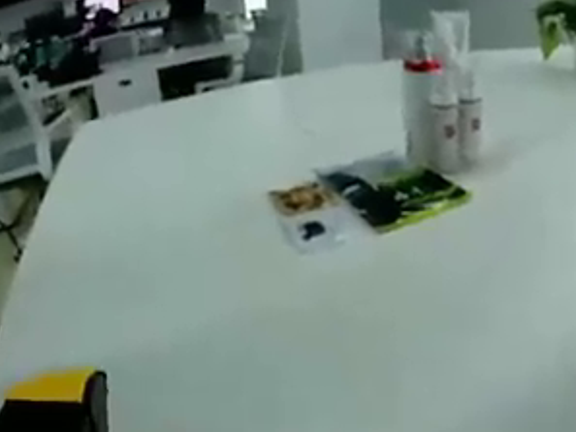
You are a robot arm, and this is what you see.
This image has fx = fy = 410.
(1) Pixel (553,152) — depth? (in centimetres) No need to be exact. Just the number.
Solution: 47
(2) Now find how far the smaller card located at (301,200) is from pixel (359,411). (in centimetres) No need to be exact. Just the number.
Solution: 27
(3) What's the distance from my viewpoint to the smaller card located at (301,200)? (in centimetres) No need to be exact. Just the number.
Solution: 44
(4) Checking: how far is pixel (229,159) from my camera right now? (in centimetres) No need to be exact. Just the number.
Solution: 59
